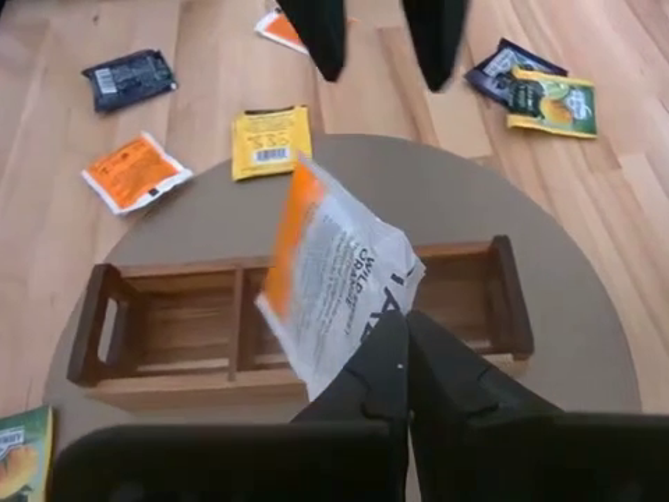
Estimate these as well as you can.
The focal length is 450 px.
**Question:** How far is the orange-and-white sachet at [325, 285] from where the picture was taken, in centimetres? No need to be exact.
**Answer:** approximately 14 centimetres

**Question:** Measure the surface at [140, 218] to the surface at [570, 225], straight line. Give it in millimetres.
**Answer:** approximately 330 millimetres

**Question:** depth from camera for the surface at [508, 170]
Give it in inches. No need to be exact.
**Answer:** approximately 14 inches

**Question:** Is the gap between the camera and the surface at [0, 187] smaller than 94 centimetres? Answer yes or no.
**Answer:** yes

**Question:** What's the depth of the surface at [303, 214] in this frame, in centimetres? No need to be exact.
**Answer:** approximately 15 centimetres

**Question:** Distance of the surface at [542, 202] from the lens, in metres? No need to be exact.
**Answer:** approximately 0.34 metres

